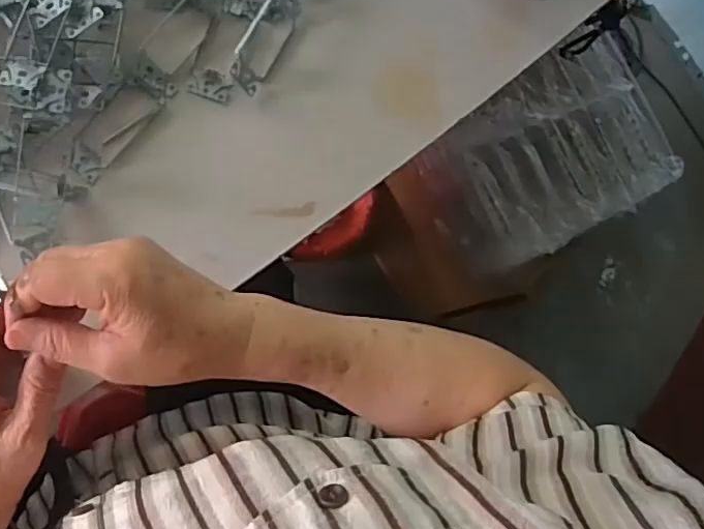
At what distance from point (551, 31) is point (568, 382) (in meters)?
1.16

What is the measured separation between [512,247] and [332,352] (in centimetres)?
50.9

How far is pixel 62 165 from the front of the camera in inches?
16.98

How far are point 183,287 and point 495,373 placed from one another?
214mm

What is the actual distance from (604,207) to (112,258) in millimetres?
739

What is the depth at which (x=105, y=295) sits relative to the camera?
1.013ft

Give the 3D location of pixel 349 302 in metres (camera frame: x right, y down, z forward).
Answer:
(-0.006, 0.094, 1.602)

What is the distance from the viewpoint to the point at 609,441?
32.4 centimetres

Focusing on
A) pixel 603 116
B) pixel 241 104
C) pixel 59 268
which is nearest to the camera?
pixel 59 268

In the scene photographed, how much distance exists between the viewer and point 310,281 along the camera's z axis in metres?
1.53

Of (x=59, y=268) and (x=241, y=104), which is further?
(x=241, y=104)

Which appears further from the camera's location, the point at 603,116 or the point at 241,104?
the point at 603,116

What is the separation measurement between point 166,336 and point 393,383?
14.8 centimetres

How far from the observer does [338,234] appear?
1.06 metres

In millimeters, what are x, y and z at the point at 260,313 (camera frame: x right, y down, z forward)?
(-54, 29, 368)

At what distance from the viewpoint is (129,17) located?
18.58 inches

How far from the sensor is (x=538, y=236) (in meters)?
0.83

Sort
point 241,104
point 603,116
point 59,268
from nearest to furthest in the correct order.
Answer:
point 59,268, point 241,104, point 603,116

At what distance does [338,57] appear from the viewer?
0.53m

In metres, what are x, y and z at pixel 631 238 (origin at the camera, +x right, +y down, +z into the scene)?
(0.743, -0.064, 1.543)

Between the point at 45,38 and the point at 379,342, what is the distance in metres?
0.34

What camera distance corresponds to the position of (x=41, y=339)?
0.32 metres
